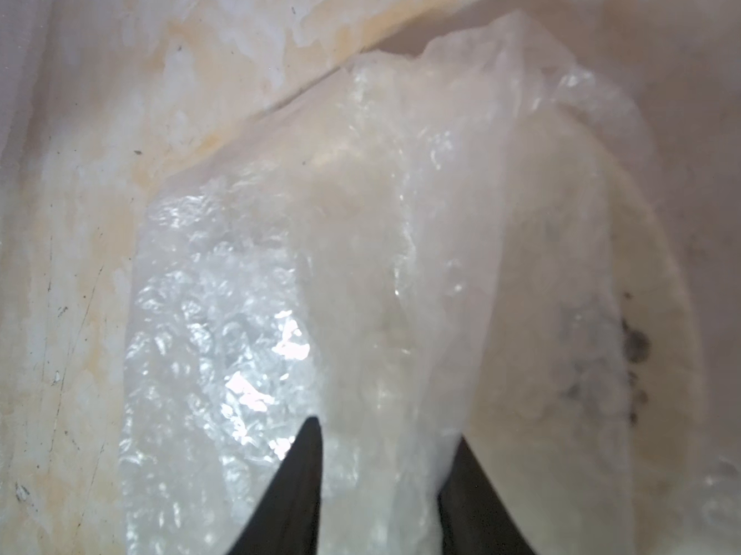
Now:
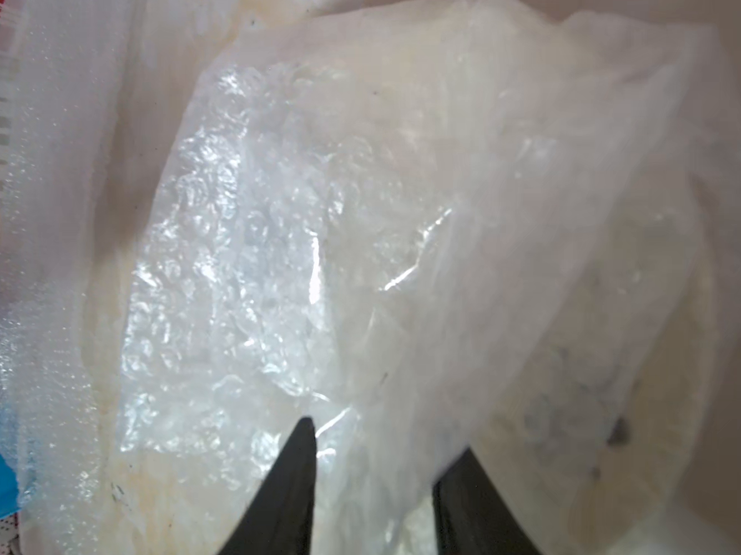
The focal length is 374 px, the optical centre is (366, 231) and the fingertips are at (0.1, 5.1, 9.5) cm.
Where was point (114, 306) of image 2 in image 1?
[25, 302]
